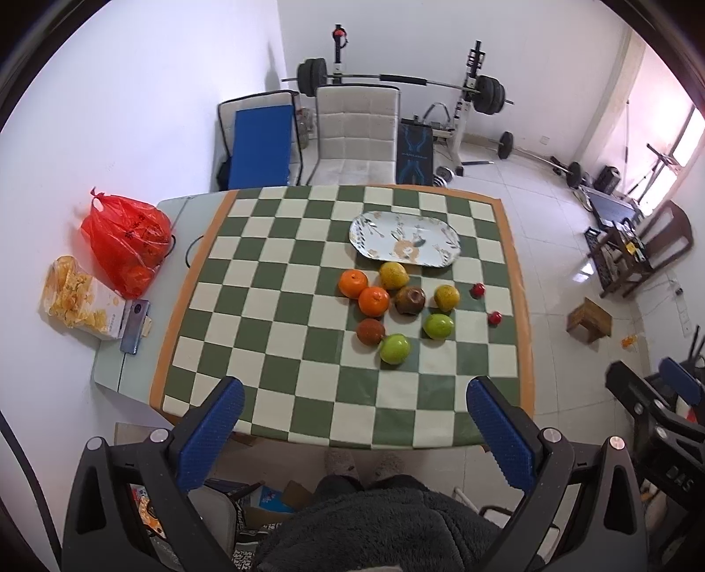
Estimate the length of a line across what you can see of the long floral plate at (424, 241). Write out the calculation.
True size: about 28.0 cm
Opposite edges: (349, 231), (459, 245)
Size in pixels = sqrt((459 - 349)^2 + (245 - 231)^2) = 111 px
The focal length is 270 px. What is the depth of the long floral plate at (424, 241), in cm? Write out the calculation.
Distance = focal length * true size / size in pixels = 270 * 28.0 / 111 = 68.1 cm
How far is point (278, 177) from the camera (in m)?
1.139
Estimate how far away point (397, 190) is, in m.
0.759
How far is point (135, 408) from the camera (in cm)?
61.0
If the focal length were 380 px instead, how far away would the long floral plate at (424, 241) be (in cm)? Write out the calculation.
Distance = focal length * true size / size in pixels = 380 * 28.0 / 111 = 95.9 cm
